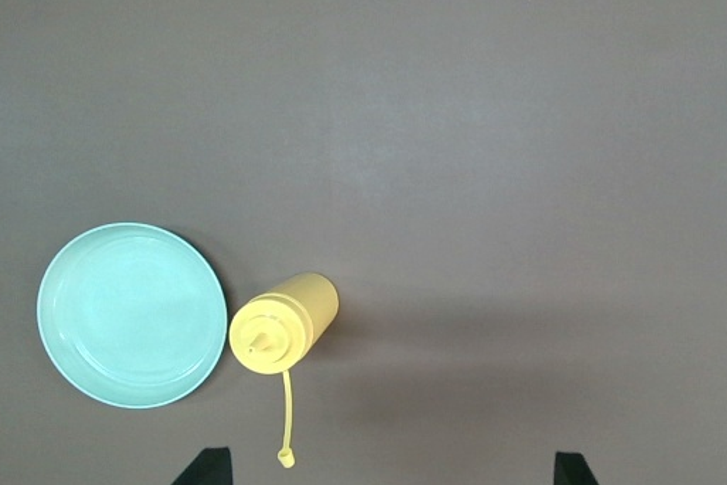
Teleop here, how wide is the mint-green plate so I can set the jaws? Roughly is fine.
~8 inches
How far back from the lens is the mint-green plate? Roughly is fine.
~23 inches
